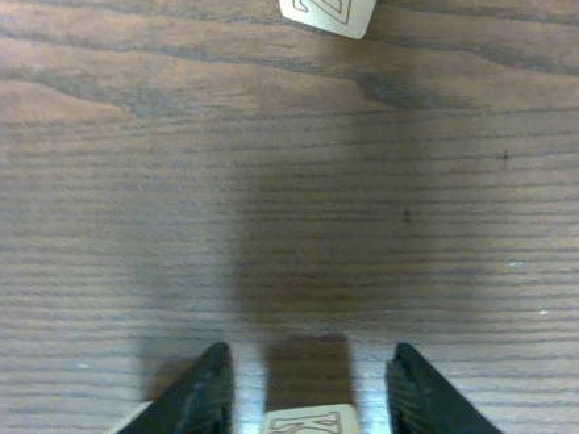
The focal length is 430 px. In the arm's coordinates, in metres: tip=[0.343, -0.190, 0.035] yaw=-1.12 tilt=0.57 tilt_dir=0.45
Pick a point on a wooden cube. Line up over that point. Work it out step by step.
Wooden cube: at (313, 429)
Where the gripper would land: (304, 336)
Gap right in the image ~ 0.003 m
Gap up in the image ~ -0.021 m
Image right, in the arm's axes = (cos(yaw), sin(yaw)) = (cos(-1.12), sin(-1.12)) = (0.436, -0.900)
Image up, in the arm's axes = (-sin(yaw), cos(yaw)) = (0.900, 0.436)
Move = gap right * image right + gap up * image up = 0.003 * (0.436, -0.900) + (-0.021) * (0.900, 0.436) = (-0.018, -0.012) m
Goal = tip + move = (0.343, -0.190) + (-0.018, -0.012) = (0.325, -0.202) m
Distance to move = sqrt((-0.018)**2 + (-0.012)**2) = 0.022 m
Lined up before moving (within 0.02 m)? 0.022 >= 0.02, so no
